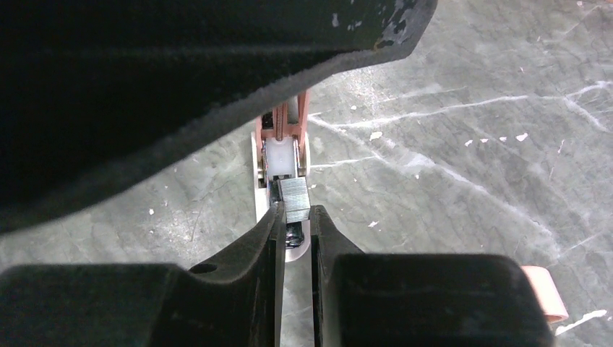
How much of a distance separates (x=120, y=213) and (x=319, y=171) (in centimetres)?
11.2

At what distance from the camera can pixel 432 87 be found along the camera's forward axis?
17.8 centimetres

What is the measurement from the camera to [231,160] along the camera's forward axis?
0.174m

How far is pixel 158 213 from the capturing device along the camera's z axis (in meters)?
0.171

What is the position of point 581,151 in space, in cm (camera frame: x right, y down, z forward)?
(15.2, -1.2, 17.4)

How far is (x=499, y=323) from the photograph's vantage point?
0.029m

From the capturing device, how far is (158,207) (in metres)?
0.172

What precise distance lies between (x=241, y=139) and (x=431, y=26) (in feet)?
0.422

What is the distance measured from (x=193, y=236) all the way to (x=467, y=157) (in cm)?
15.7

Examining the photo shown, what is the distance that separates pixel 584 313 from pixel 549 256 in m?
0.033

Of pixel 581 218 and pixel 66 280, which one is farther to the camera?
pixel 581 218

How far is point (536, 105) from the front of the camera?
17.7cm

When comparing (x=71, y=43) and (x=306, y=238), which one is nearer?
(x=71, y=43)

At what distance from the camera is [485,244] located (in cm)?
16.9

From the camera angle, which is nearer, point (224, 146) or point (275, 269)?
point (275, 269)

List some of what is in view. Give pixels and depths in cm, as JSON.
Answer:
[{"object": "opened pink stapler", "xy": [280, 155], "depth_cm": 15.5}, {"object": "dark bulk", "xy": [166, 87], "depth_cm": 2.9}]

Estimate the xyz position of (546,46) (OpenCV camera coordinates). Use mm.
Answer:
(137, -73, 181)

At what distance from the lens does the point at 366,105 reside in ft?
0.582
